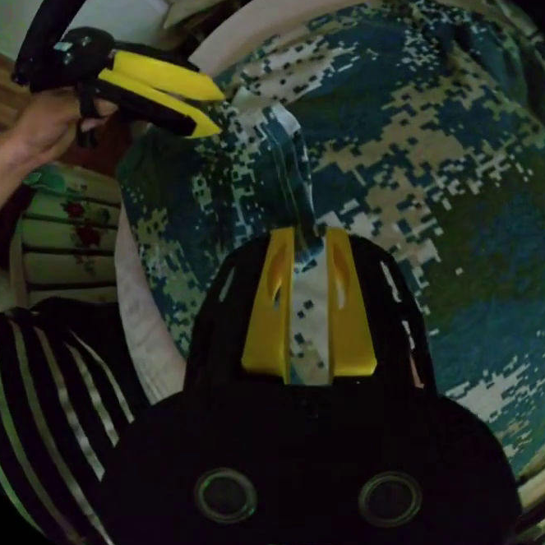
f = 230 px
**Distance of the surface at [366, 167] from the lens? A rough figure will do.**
About 186mm.

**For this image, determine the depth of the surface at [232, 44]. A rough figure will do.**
About 241mm.

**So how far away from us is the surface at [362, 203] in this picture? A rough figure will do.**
About 191mm.

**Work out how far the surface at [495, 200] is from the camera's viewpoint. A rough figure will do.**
About 141mm.

